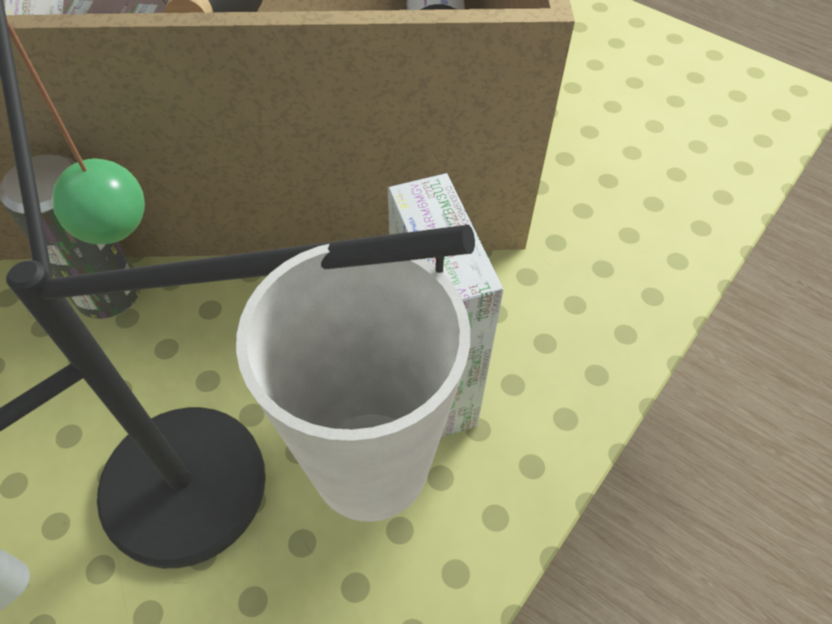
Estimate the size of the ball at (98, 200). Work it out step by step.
True size: about 5.0 cm
Endpoints: (68, 231), (128, 171)
Size in pixels = sqrt((128 - 68)^2 + (231 - 171)^2) = 85 px
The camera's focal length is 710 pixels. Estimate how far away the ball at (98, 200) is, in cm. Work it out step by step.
Distance = focal length * true size / size in pixels = 710 * 5.0 / 85 = 41.8 cm
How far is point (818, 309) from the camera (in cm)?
162.3
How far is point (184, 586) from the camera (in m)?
0.459
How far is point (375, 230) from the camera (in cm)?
58.5
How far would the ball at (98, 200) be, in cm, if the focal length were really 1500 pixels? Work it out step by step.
Distance = focal length * true size / size in pixels = 1500 * 5.0 / 85 = 88.2 cm
